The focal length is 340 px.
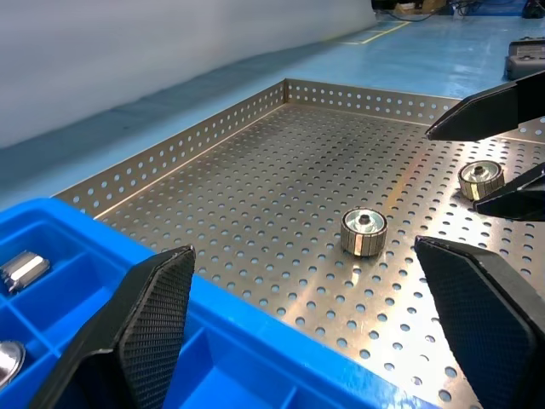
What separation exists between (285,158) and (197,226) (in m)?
0.150

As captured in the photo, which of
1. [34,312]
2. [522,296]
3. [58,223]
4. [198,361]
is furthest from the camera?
[58,223]

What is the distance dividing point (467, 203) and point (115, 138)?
469 mm

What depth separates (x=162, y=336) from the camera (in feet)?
0.254

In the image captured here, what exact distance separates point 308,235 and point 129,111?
17.97 inches

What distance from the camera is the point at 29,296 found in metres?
0.204

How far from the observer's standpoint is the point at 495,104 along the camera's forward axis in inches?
7.76

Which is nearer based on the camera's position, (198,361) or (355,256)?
(198,361)

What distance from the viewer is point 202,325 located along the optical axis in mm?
173

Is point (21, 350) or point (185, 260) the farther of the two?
point (21, 350)

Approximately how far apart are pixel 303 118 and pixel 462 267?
0.451 metres

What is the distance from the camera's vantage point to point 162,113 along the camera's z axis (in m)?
0.570

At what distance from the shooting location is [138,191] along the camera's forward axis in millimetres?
367

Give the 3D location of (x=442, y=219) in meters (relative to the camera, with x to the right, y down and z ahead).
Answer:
(0.151, 0.010, 0.298)

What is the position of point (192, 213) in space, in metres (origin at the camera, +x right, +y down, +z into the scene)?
(-0.079, 0.005, 0.325)

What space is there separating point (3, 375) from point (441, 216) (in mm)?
330

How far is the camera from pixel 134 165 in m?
0.366

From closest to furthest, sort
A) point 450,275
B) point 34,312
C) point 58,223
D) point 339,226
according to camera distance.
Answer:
1. point 450,275
2. point 34,312
3. point 58,223
4. point 339,226

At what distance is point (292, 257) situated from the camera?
26.9 cm

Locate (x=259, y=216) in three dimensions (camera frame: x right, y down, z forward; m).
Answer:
(-0.013, 0.008, 0.314)

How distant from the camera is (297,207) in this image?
12.69 inches

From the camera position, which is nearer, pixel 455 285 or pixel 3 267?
pixel 455 285

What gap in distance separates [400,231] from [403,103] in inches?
9.90
